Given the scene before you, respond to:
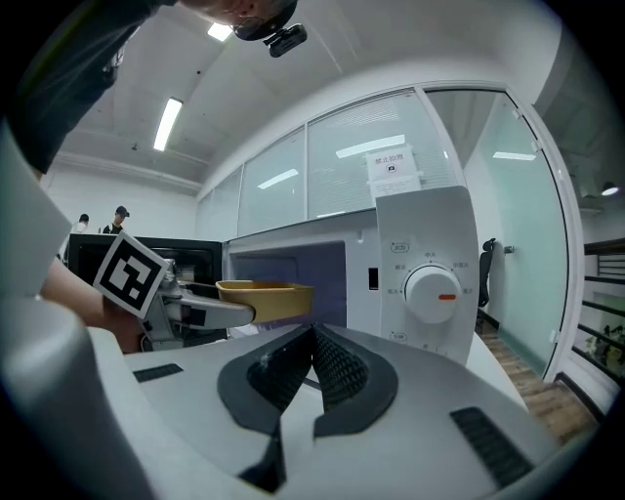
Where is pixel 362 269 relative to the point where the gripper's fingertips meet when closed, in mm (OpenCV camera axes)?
(59, -34, 43)

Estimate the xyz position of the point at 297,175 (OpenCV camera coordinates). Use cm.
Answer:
(-14.2, -67.4, 123.0)

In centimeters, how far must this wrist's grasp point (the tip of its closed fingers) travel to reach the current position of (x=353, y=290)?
7.1

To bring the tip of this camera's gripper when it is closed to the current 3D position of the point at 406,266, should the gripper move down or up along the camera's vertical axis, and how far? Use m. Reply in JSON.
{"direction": "up", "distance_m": 0.042}

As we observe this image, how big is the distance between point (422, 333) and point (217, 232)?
2.493 m

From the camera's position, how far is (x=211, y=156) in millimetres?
2636

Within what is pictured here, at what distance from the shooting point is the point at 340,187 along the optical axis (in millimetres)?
1007

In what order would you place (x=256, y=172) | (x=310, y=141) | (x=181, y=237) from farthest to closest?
(x=181, y=237)
(x=256, y=172)
(x=310, y=141)

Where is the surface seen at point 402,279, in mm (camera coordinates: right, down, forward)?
(68, 22, 101)

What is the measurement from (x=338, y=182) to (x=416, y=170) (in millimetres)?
533

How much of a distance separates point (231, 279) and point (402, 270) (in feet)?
1.092

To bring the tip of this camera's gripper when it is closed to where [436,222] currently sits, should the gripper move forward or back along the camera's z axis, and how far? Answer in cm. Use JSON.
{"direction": "back", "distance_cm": 1.9}

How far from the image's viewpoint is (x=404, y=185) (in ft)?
2.552

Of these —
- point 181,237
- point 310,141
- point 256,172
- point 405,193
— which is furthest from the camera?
point 181,237

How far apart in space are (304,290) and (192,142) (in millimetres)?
3895

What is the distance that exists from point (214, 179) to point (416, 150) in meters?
3.051

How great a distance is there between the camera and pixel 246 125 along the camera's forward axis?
6.279 ft

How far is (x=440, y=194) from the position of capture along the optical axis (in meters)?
0.085

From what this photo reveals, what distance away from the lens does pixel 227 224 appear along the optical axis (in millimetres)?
1852

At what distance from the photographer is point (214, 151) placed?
2541mm

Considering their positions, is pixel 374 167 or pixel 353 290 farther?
pixel 374 167

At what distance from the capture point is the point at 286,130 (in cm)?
137.2

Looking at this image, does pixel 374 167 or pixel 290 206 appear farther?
pixel 290 206

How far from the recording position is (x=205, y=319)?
13.8 cm

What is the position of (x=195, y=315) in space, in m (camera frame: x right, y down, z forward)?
(-0.132, 0.073, 0.133)

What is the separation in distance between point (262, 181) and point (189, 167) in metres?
2.774

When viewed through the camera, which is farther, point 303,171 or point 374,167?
point 303,171
